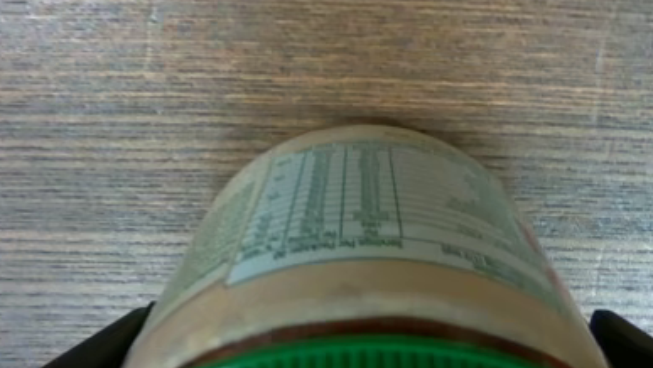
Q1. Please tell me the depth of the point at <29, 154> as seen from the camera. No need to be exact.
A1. Roughly 11 cm.

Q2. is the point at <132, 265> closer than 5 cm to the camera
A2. No

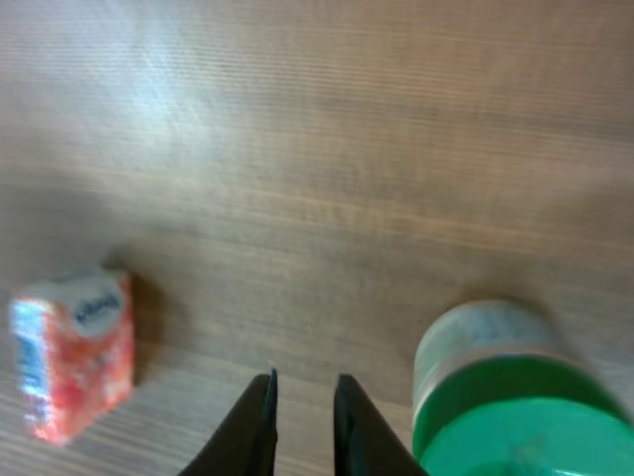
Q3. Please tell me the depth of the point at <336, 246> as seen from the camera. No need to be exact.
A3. Roughly 20 cm.

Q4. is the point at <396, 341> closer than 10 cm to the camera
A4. No

